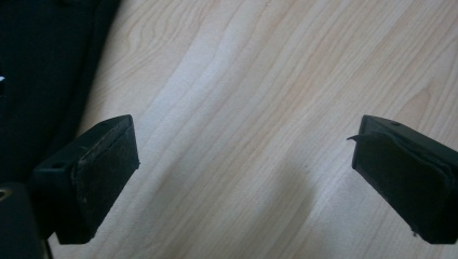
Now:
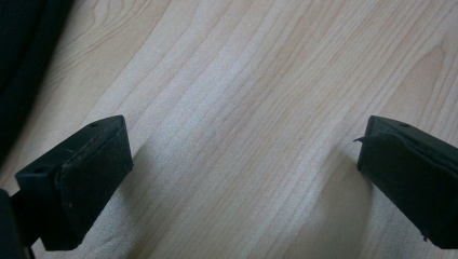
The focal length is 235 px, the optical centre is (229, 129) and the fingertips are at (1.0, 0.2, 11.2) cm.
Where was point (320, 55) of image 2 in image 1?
[325, 92]
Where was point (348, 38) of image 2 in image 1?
[350, 77]
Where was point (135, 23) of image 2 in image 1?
[166, 52]
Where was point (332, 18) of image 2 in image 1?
[337, 58]
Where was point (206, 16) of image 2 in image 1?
[229, 50]
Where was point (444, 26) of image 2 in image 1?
[431, 71]
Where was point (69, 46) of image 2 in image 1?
[108, 72]
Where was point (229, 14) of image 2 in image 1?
[249, 49]
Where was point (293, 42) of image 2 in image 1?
[303, 79]
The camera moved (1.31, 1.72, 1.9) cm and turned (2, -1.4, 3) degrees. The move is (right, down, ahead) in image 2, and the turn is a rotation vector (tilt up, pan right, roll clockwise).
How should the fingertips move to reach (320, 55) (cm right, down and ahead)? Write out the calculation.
Match in image 1: (325, 92)
Lens distortion: small
Without the rotation = (325, 92) rotated by (-2, 1.4, -3) degrees = (329, 95)
Shift in y = 95 - 55 = 40 px
Pixels from centre = 95 - 129 = -34 px
Depth = (focal length · move down - pixels from centre · move ahead) / shift = (235 · 1.72 - (-34) · 1.9) / 40 = (404.2 - (-64.6)) / 40 = 468.8 / 40 = 11.7 cm
Right of the camera = (x - centre x) · depth / focal length = (320 - 229) · 11.7 / 235 = 4.5 cm
Down from the camera = (y - centre y) · depth / focal length = (55 - 129) · 11.7 / 235 = -3.7 cm
Offset = (right, down, depth) - fingertips = (4.5, -3.7, 11.7) - (1.0, 0.2, 11.2) = (3.5, -3.9, 0.5) cm
Between the fingers? no
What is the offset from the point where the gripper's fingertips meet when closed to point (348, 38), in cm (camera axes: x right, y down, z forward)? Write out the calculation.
Match in image 1: (350, 77)
Lens distortion: small
Without the rotation = (350, 77) rotated by (-2, 1.4, -3) degrees = (354, 79)
Shift in y = 79 - 38 = 41 px
Pixels from centre = 79 - 129 = -50 px
Depth = (focal length · move down - pixels from centre · move ahead) / shift = (235 · 1.72 - (-50) · 1.9) / 41 = (404.2 - (-95)) / 41 = 499.2 / 41 = 12.2 cm
Right of the camera = (x - centre x) · depth / focal length = (348 - 229) · 12.2 / 235 = 6.2 cm
Down from the camera = (y - centre y) · depth / focal length = (38 - 129) · 12.2 / 235 = -4.7 cm
Offset = (right, down, depth) - fingertips = (6.2, -4.7, 12.2) - (1.0, 0.2, 11.2) = (5.2, -4.9, 1.0) cm
Between the fingers? no
